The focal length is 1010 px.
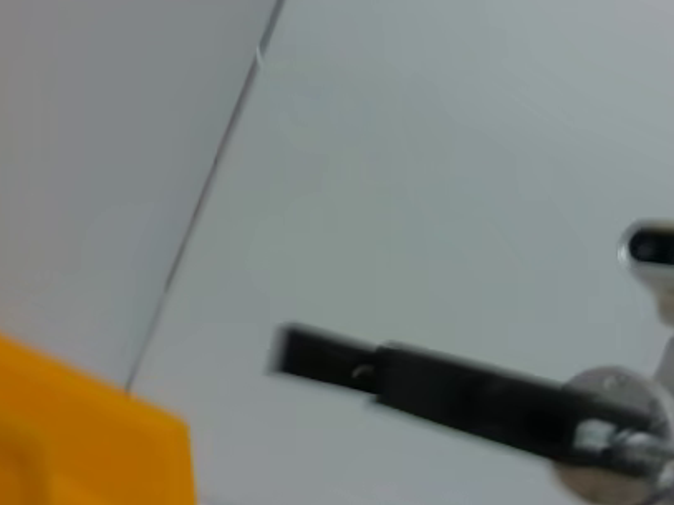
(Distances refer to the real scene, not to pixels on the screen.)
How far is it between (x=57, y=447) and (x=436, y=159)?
40.7cm

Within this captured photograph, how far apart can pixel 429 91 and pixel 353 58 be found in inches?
2.77

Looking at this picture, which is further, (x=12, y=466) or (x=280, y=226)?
(x=280, y=226)

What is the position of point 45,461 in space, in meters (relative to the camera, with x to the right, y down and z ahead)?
(-0.119, 0.086, 0.408)

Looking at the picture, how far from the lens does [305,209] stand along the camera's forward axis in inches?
33.34

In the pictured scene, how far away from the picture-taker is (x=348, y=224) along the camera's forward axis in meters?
0.838

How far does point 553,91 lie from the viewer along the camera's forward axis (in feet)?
2.663

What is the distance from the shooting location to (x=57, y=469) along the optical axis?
548mm

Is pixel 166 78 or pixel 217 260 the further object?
pixel 217 260

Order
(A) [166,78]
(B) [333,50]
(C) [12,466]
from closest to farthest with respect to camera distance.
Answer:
1. (C) [12,466]
2. (A) [166,78]
3. (B) [333,50]

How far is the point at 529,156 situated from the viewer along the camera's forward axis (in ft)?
2.665

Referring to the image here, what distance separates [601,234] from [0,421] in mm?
522

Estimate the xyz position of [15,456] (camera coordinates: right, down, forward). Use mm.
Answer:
(-133, 84, 410)

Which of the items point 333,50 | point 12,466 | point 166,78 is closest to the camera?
point 12,466

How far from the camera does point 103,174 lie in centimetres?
70.3

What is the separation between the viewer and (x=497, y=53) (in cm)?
82.2

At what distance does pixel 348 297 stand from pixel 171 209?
0.163 meters

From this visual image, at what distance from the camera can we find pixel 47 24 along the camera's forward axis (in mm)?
591

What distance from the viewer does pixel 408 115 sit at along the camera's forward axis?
0.834 metres

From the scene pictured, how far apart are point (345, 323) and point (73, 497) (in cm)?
33.6

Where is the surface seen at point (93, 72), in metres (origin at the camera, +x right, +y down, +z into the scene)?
(-0.159, -0.118, 0.650)

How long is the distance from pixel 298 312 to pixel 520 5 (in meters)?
0.305

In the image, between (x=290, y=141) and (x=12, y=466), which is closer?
(x=12, y=466)
